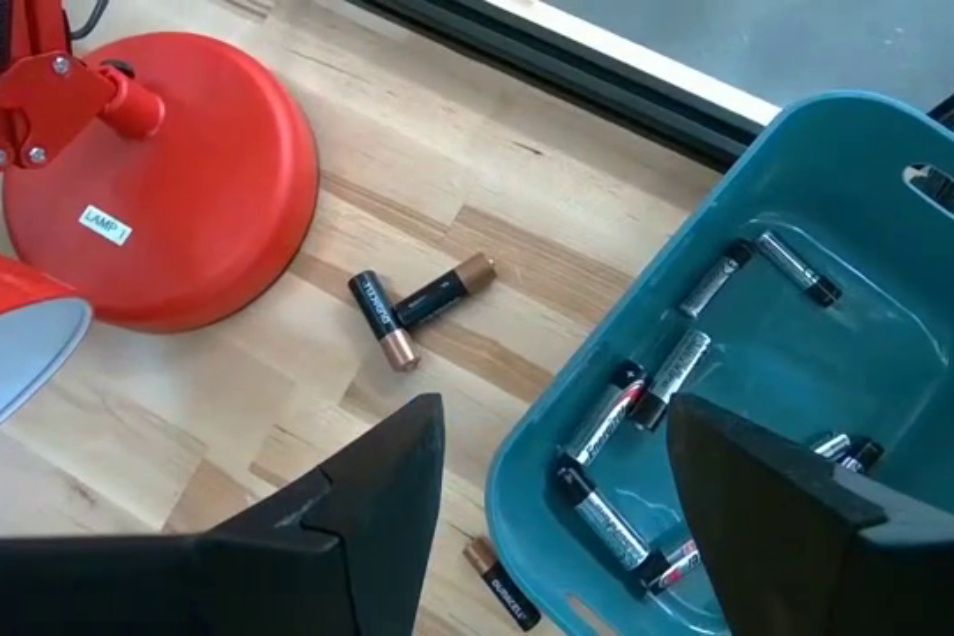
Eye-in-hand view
Which way should the silver-and-black battery seen at 629,377 slide to get farther from the centre of the photo, right or left? right
If I draw an arrow from the gripper to the silver-and-black battery seen at 629,377, does it point left or right? right
